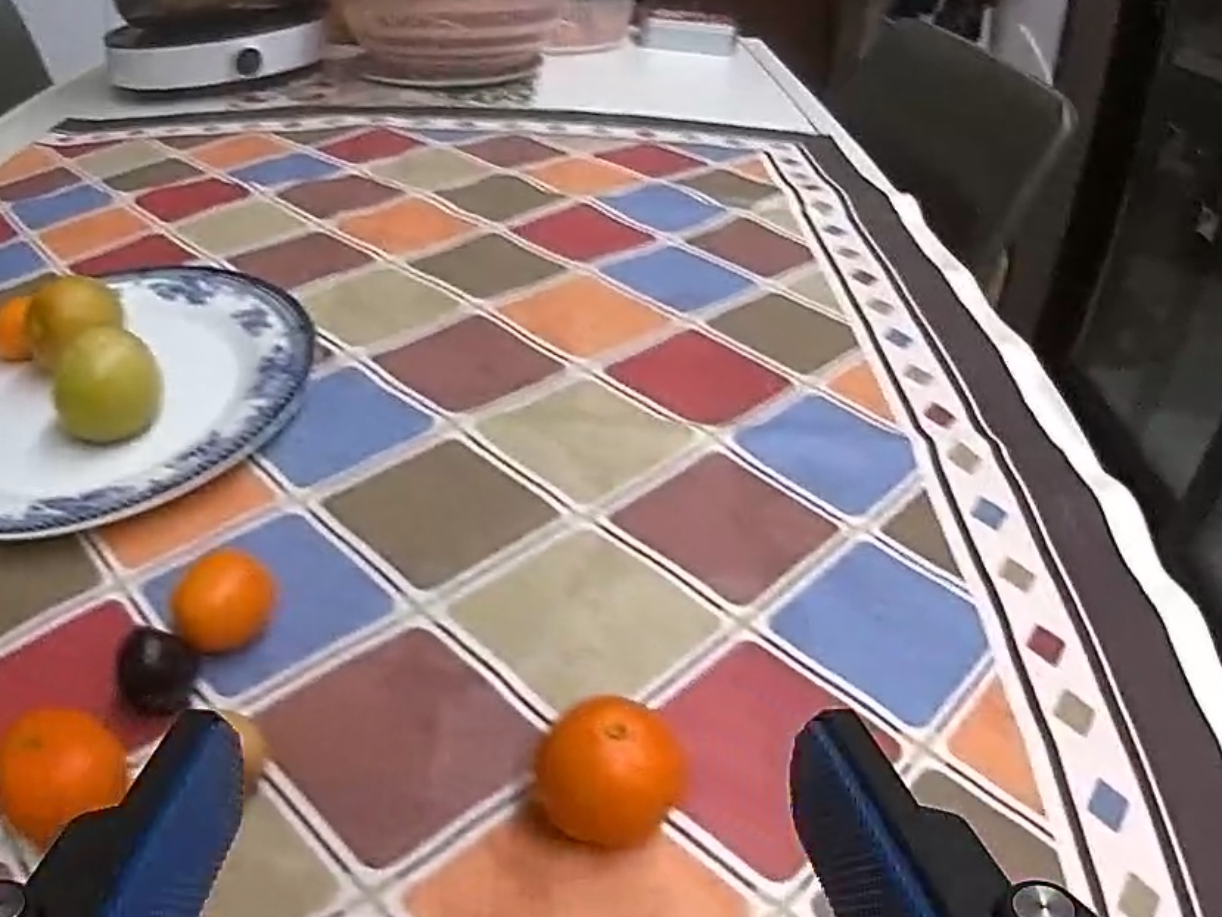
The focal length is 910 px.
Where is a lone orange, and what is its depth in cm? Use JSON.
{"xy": [609, 773], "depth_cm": 22.0}
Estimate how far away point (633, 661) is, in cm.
28.6
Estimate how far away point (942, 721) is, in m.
0.27
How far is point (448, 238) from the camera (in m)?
0.53
